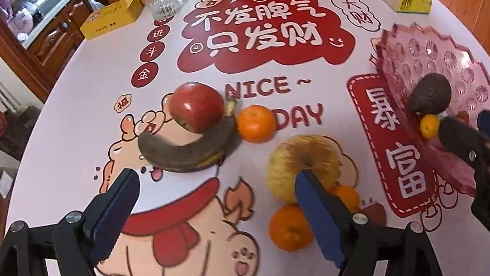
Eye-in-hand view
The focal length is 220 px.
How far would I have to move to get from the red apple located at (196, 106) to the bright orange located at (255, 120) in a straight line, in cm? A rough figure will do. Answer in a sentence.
The 3D distance between the red apple located at (196, 106) and the bright orange located at (255, 120) comes to 7 cm.
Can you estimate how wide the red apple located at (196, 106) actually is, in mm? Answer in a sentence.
Side to side, the width of the red apple located at (196, 106) is about 59 mm.
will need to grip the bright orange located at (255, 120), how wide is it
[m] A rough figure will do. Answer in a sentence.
Width-wise, the bright orange located at (255, 120) comes in at 0.04 m.
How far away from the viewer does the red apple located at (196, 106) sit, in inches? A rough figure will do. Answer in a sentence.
In camera coordinates, the red apple located at (196, 106) has a depth of 10 in.
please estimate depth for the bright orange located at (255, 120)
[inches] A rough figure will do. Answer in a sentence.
From the lens, the bright orange located at (255, 120) is about 9 in away.
